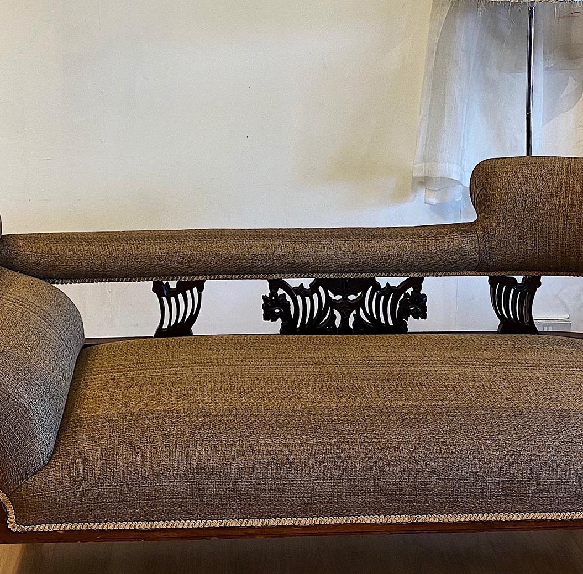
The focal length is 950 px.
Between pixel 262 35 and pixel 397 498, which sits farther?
pixel 262 35

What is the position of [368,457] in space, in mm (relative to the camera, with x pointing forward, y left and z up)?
(1611, -131, -291)

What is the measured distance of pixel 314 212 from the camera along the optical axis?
2844 mm

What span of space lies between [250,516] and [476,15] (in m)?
1.58

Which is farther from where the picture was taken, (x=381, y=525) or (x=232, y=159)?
(x=232, y=159)

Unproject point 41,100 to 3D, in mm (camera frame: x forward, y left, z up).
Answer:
(2716, 709, 529)

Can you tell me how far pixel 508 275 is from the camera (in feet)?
7.19

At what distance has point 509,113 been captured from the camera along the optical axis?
107 inches

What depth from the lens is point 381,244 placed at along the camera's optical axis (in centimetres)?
211

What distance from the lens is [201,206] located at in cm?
282

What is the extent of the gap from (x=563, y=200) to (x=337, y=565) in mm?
950

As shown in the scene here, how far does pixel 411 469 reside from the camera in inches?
63.5

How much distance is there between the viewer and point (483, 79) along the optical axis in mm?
2671

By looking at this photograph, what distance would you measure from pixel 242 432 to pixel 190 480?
121 mm

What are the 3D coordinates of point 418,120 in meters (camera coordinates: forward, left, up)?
(2.76, -0.36, 0.48)

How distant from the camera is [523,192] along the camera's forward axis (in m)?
2.17

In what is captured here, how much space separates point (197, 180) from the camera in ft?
9.19

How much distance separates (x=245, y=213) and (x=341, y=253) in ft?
2.61

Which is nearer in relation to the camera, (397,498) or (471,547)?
(397,498)

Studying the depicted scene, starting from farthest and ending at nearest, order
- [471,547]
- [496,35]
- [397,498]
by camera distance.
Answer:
[496,35], [471,547], [397,498]

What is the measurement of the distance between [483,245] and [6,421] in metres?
1.13

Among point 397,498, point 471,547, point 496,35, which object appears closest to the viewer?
point 397,498

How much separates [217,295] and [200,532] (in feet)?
4.32
